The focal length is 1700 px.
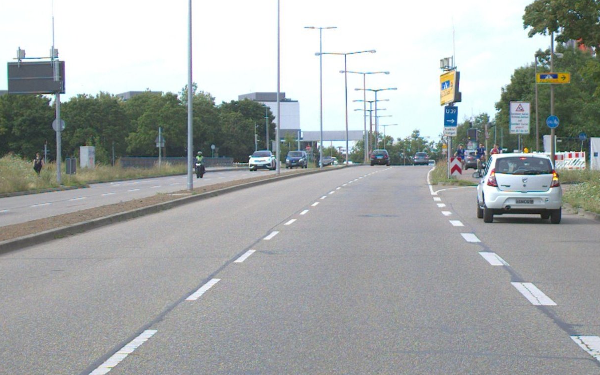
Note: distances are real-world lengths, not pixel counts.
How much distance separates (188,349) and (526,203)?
23251 millimetres

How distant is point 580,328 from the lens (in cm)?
1515

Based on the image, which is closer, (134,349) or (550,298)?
(134,349)

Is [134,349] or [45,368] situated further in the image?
[134,349]

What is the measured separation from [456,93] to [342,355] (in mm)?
63986

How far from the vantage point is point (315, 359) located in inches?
502

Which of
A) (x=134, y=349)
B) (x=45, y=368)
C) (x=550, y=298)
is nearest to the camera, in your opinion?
(x=45, y=368)

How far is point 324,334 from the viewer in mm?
14528

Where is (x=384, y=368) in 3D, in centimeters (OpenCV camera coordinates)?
(61, 130, 1230)

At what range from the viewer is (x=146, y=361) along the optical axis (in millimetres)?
12693

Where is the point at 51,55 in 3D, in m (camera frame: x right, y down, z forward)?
(-11.39, -6.05, 78.84)

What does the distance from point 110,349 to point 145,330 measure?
147cm

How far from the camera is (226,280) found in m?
19.9

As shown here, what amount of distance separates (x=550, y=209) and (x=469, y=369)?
2483cm

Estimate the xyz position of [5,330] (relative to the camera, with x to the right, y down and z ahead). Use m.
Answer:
(-2.52, 1.22, 14.71)

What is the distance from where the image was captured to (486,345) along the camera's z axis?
13.9 meters

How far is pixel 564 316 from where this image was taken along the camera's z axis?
1662cm

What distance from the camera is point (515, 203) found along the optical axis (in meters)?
36.0

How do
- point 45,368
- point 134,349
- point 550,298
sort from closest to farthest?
point 45,368 < point 134,349 < point 550,298

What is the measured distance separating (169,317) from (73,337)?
1.81 m

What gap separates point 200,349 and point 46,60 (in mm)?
66568

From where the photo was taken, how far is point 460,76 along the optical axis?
75.9m
